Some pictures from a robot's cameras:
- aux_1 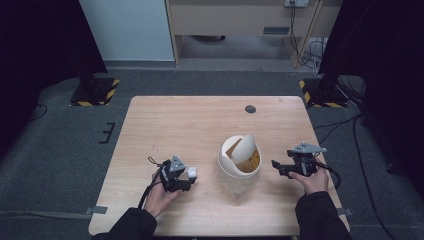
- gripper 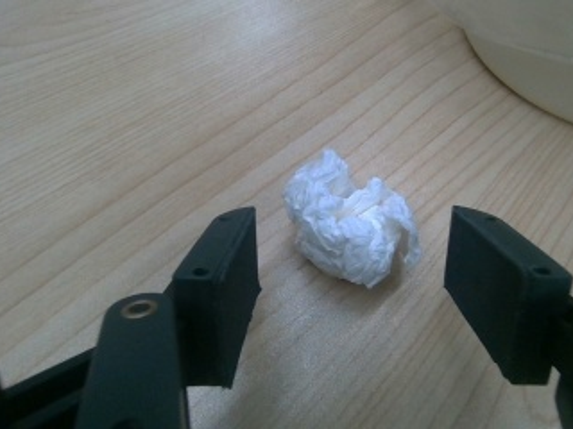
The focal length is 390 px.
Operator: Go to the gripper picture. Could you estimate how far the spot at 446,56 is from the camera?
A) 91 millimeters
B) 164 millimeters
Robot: B) 164 millimeters
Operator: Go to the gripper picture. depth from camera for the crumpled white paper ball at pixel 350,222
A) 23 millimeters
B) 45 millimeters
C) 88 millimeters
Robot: C) 88 millimeters
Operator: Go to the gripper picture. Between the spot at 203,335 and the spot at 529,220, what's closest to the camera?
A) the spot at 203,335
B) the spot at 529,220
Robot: A) the spot at 203,335
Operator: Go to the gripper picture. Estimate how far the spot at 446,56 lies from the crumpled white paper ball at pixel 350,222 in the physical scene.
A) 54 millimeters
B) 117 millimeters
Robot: B) 117 millimeters
